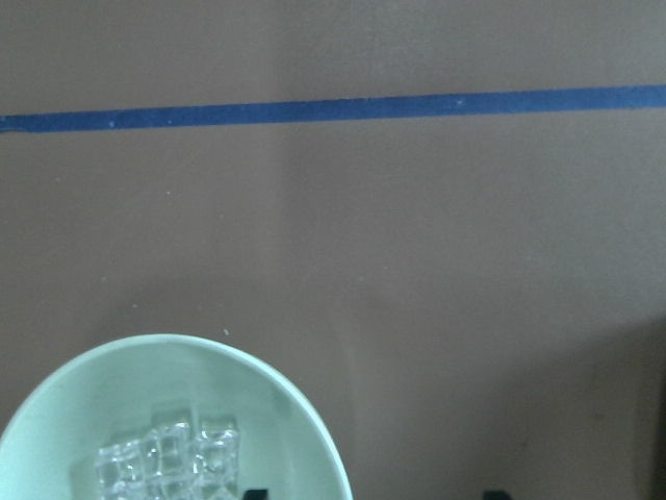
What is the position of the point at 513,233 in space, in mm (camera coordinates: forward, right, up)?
(215, 80, 7)

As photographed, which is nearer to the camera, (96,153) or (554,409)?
(554,409)

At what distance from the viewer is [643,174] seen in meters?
0.21

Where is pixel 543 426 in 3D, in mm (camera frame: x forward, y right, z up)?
(207, 90, -77)

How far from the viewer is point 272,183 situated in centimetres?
22.9

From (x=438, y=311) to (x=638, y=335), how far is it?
0.278 ft

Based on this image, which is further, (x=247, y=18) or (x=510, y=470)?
(x=247, y=18)

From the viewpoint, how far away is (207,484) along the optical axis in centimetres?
21.5

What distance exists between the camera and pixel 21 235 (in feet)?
0.79

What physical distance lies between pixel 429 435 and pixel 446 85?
0.521ft

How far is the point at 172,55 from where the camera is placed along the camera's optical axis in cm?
24.0

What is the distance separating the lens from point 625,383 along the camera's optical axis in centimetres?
20.5

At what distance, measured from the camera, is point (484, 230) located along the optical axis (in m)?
0.22

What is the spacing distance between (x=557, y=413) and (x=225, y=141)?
0.639 ft

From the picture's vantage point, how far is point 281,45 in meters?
0.23

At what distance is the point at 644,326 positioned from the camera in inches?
8.11

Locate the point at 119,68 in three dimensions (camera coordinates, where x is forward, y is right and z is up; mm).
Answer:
(243, -109, 91)

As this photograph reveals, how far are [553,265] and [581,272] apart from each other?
1.2cm

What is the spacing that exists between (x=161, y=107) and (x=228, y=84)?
3.5cm

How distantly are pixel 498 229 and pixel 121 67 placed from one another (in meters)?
0.20
